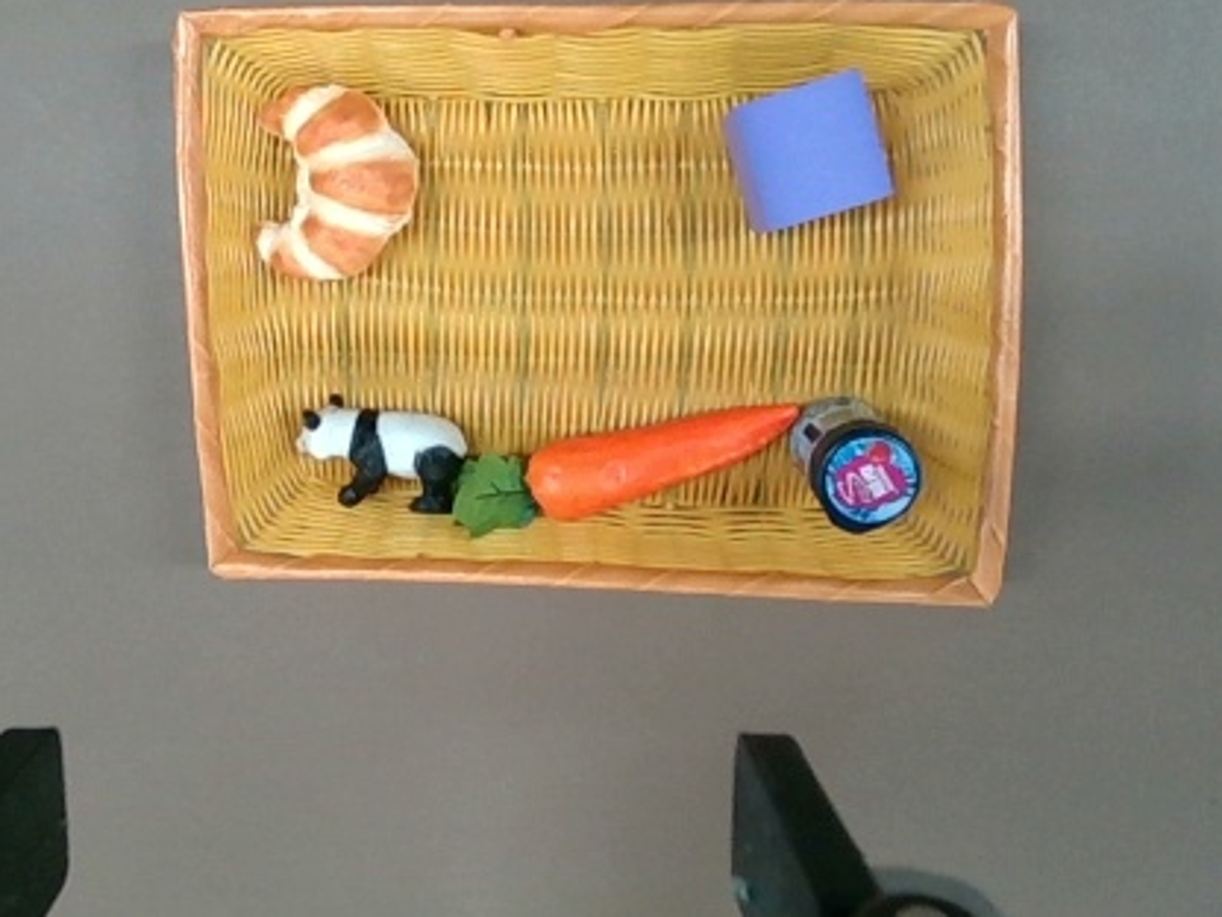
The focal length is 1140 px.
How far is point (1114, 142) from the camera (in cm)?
57.3
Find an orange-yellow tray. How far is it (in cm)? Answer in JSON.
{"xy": [597, 30], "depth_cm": 53.7}
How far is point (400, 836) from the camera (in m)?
0.66
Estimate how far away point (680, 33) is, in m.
0.54
